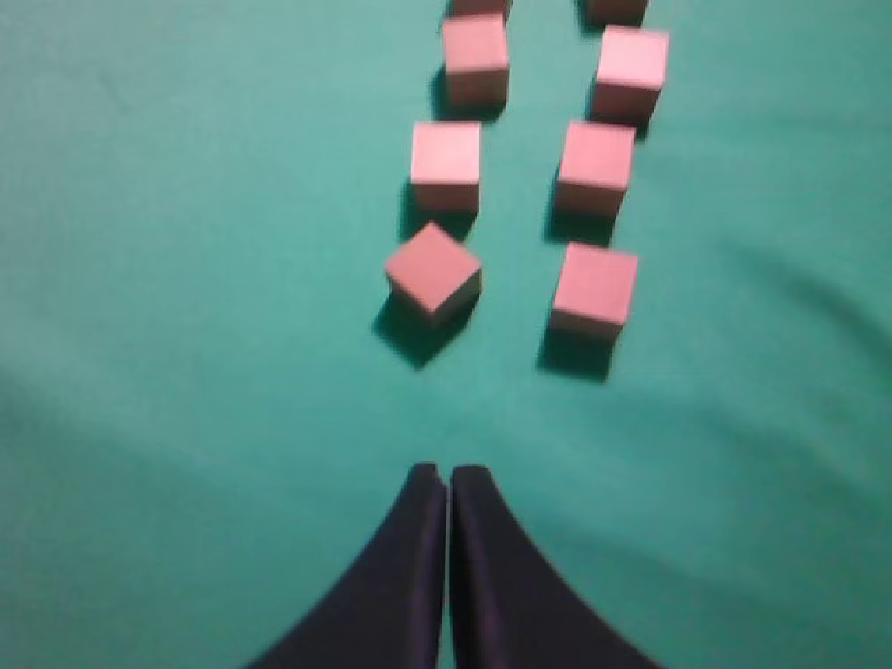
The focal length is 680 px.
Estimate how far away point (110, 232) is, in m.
0.33
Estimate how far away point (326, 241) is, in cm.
32.3
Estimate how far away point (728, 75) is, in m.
0.35
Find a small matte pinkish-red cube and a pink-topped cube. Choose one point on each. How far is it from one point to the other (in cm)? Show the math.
Small matte pinkish-red cube: pixel (593, 298), depth ~ 27.6 cm
Pink-topped cube: pixel (443, 177), depth ~ 30.1 cm
Offset across the image ~ 8.1 cm
Depth offset = 30.1 - 27.6 = 2.5 cm
Straight-line distance = sqrt(offset across the image**2 + depth offset**2) = sqrt(8.1**2 + 2.5**2) = 8.5 cm
